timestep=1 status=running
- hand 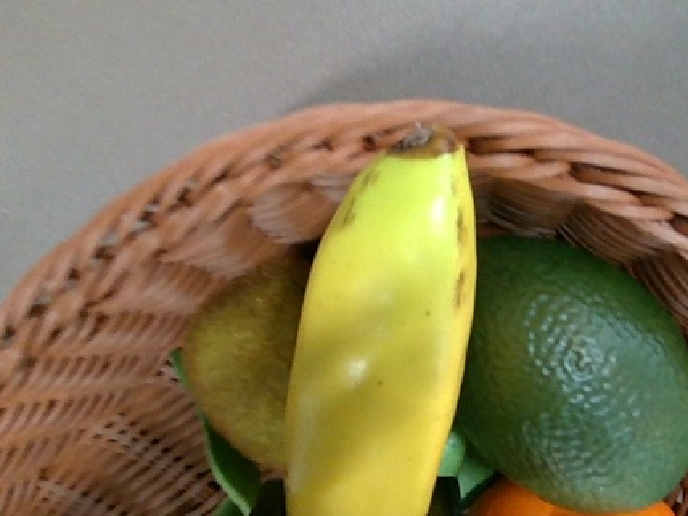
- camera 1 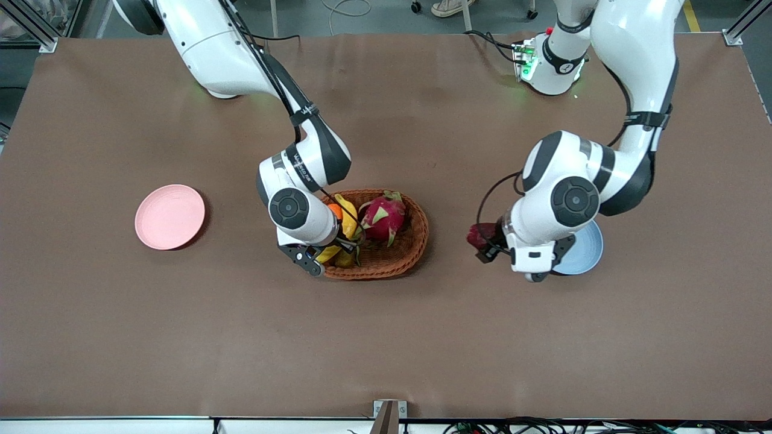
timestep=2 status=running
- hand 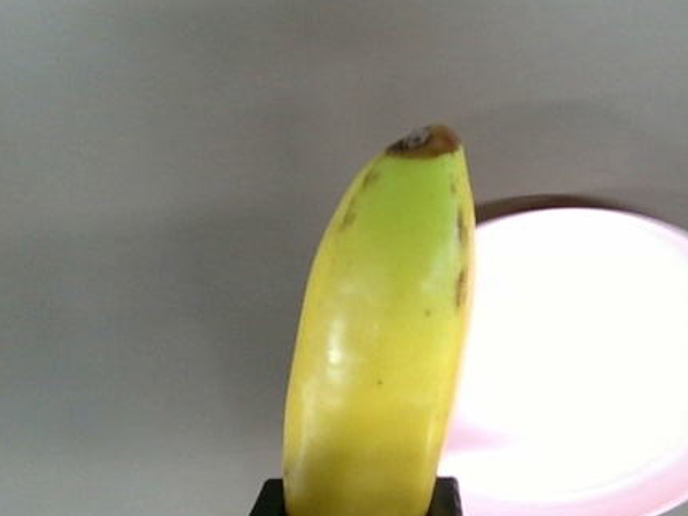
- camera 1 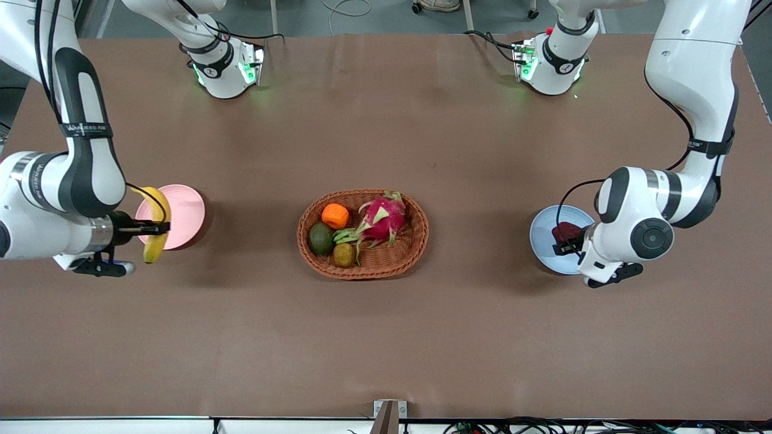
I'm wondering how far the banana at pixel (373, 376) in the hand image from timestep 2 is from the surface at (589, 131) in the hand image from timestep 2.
6.9 inches
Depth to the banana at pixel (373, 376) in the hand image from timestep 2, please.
5.0 inches
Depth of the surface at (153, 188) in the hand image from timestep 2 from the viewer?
11.8 inches
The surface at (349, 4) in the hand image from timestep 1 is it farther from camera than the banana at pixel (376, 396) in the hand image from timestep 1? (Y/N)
Y
